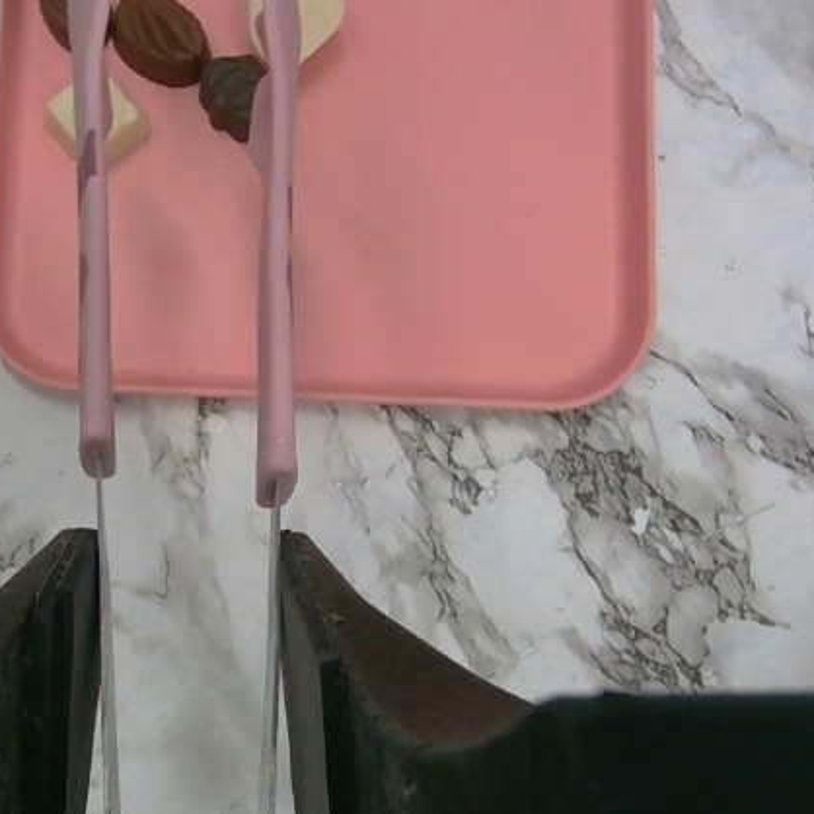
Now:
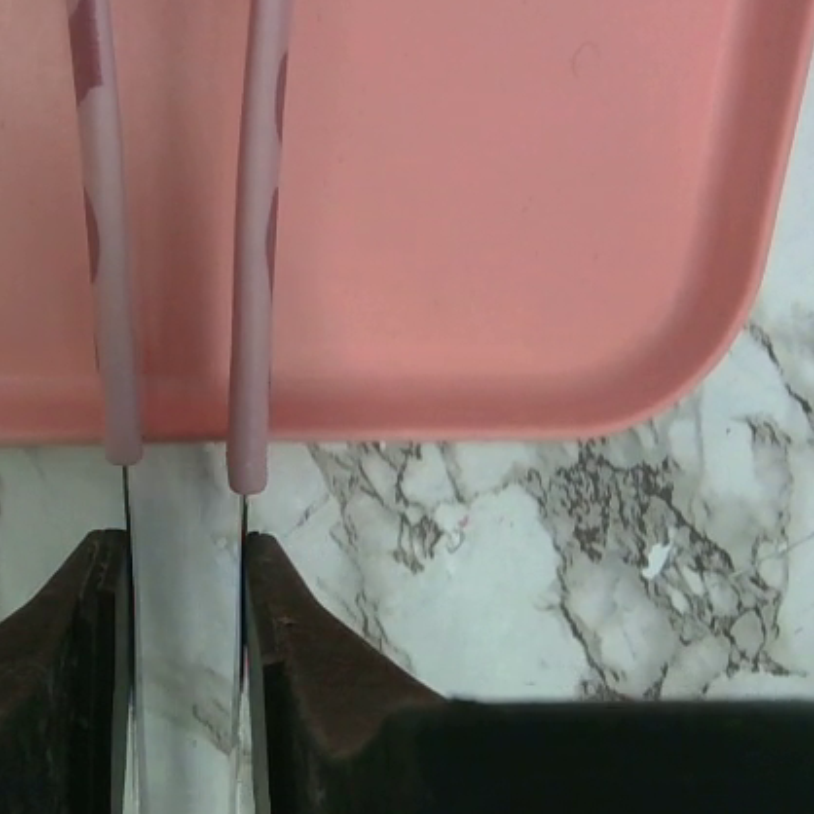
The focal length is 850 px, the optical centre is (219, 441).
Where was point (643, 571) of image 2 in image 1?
[632, 528]
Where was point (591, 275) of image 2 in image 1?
[555, 326]
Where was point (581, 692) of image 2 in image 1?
[601, 621]
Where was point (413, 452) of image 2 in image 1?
[457, 433]
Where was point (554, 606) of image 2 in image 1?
[568, 549]
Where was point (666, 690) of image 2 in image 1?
[672, 627]
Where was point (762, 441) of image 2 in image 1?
[701, 438]
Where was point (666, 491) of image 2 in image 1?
[637, 470]
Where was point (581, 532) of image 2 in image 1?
[580, 495]
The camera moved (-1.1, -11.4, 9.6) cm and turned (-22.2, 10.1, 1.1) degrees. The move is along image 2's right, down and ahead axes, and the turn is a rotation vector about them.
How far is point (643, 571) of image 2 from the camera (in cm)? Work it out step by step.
Same point in image 1: (632, 528)
Lens distortion: small
With the camera's turn undone = (632, 528) rotated by (22.2, -10.1, -1.1) degrees = (468, 190)
Shift in y = 190 - 571 = -381 px
Pixels from centre = 190 - 441 = -251 px
Depth = (focal length * move down - pixels from centre * move ahead) / shift = (850 * (-11.4) - (-251) * 9.6) / (-381) = (-9690 - (-2409.6)) / (-381) = -7280.4 / (-381) = 19.1 cm
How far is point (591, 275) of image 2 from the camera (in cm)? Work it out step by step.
Same point in image 1: (555, 326)
Lens distortion: small
With the camera's turn undone = (555, 326) rotated by (22.2, -10.1, -1.1) degrees = (418, -37)
Shift in y = -37 - 275 = -312 px
Pixels from centre = -37 - 441 = -478 px
Depth = (focal length * move down - pixels from centre * move ahead) / shift = (850 * (-11.4) - (-478) * 9.6) / (-312) = (-9690 - (-4588.8)) / (-312) = -5101.2 / (-312) = 16.3 cm
